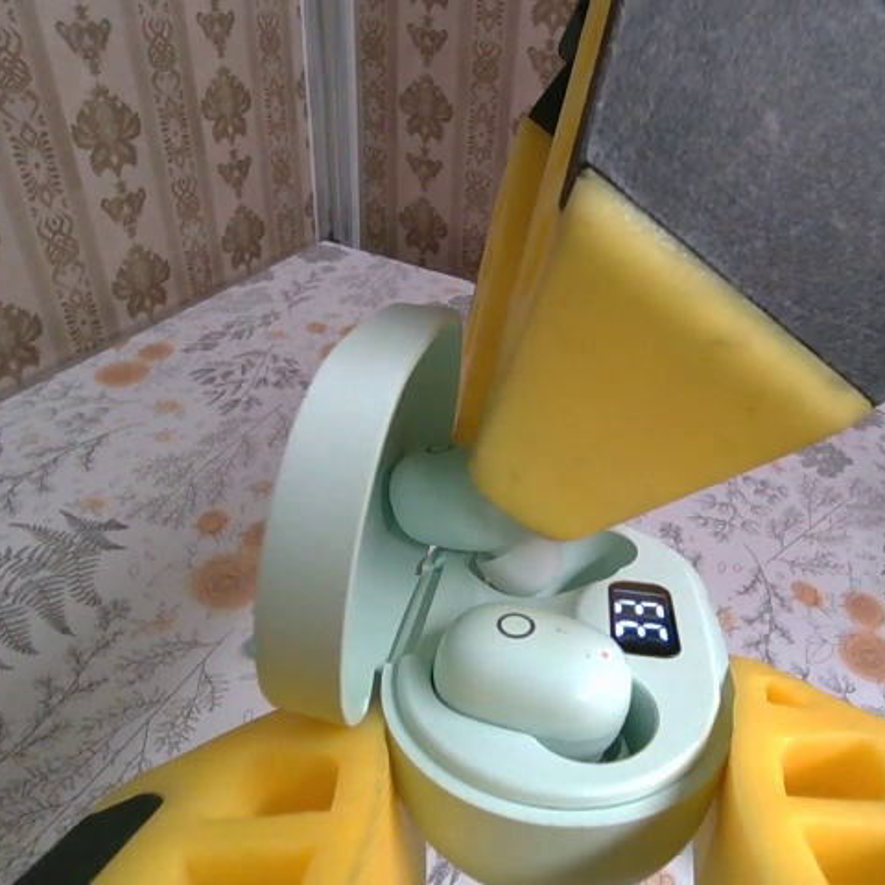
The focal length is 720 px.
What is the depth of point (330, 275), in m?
0.795
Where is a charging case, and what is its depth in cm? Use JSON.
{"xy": [338, 533], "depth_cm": 6.4}
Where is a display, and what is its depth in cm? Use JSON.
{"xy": [640, 613], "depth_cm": 8.9}
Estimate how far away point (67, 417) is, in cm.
54.4
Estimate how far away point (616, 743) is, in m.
0.075
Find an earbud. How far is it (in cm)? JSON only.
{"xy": [519, 668], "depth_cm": 7.2}
